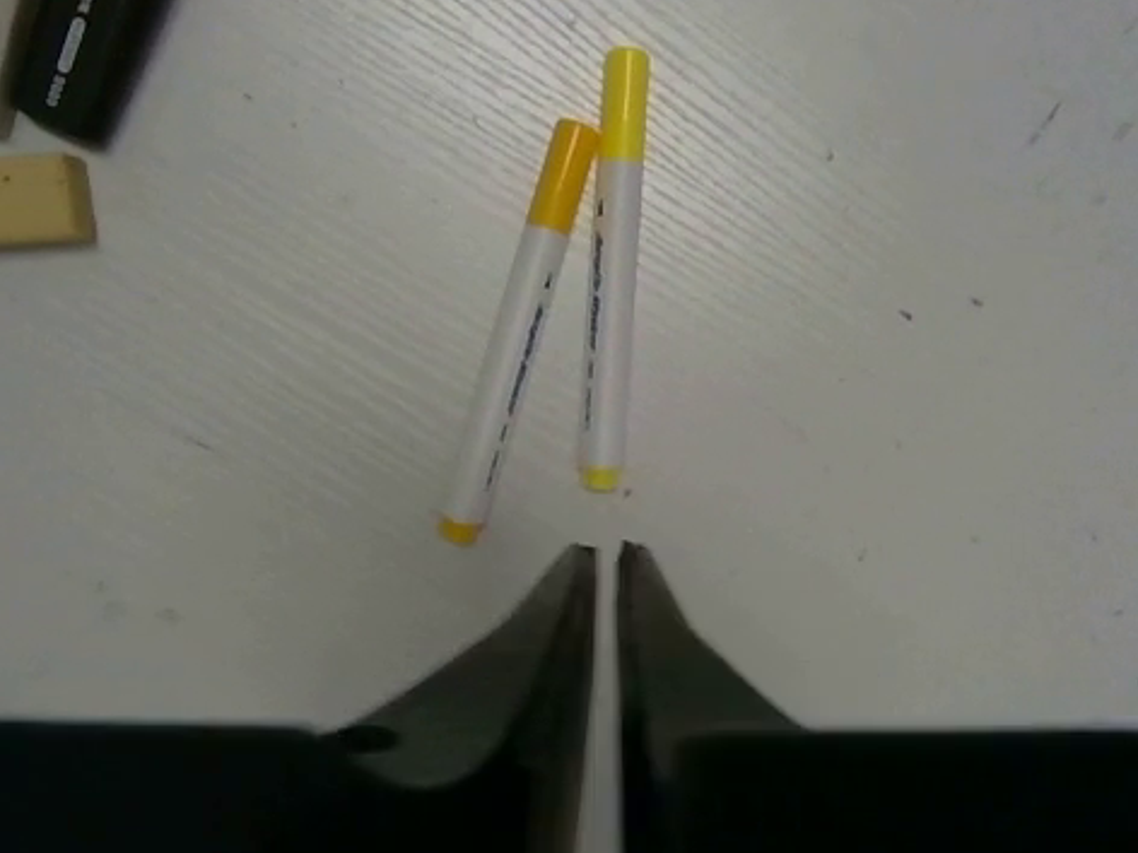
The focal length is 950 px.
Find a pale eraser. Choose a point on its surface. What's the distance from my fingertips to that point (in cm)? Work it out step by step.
Where the fingertips would meet: pixel (606, 565), depth: about 14.9 cm
Pale eraser: pixel (6, 203), depth: about 24.4 cm
Forward = object depth - fingertip depth = 24.4 - 14.9 = 9.5 cm
Right of the fingertips: about -16.1 cm
Down from the fingertips: about -8.4 cm
Straight-line distance = sqrt(forward^2 + right^2 + down^2) = sqrt(9.5^2 + (-16.1)^2 + (-8.4)^2) = 20.5 cm
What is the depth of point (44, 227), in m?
0.245
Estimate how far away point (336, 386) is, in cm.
27.0
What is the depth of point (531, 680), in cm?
9.1
